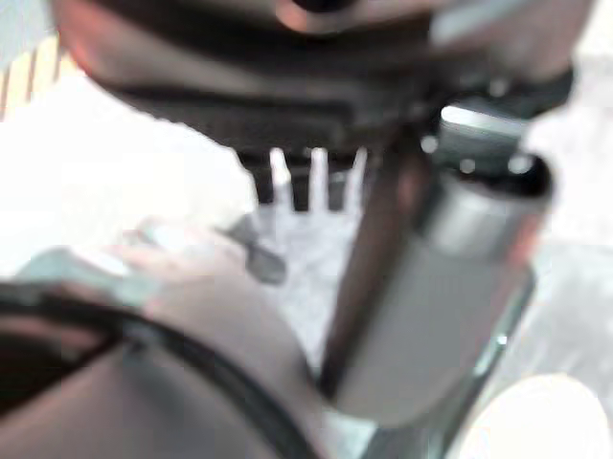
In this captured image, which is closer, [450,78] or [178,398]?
[450,78]

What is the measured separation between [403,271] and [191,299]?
0.239ft

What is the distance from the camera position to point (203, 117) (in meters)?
0.058

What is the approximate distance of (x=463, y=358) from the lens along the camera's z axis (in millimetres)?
83

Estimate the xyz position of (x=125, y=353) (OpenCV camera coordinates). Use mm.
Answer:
(-51, 30, 77)

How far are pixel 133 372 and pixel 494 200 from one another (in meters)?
0.089

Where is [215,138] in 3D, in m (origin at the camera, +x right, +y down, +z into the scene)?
(-0.024, -0.024, 0.067)

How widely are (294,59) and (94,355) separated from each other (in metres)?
0.100

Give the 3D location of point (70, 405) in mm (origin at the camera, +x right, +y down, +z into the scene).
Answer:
(-52, 34, 60)

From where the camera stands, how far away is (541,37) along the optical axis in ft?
0.131

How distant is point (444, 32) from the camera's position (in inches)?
1.62

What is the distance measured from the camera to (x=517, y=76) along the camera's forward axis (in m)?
0.045

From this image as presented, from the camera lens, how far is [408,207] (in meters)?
0.061

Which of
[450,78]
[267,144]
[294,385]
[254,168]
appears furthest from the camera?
[254,168]

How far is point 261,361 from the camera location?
89mm

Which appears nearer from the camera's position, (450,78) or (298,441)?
(450,78)

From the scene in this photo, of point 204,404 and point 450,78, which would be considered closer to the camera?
point 450,78

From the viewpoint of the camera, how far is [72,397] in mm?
63

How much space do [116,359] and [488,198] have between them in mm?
94

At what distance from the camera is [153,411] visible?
0.064 meters

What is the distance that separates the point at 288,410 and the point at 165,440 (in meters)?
0.032

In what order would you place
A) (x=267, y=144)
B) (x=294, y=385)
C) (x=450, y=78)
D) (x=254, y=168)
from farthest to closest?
(x=254, y=168) → (x=294, y=385) → (x=267, y=144) → (x=450, y=78)

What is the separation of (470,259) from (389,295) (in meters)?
0.020
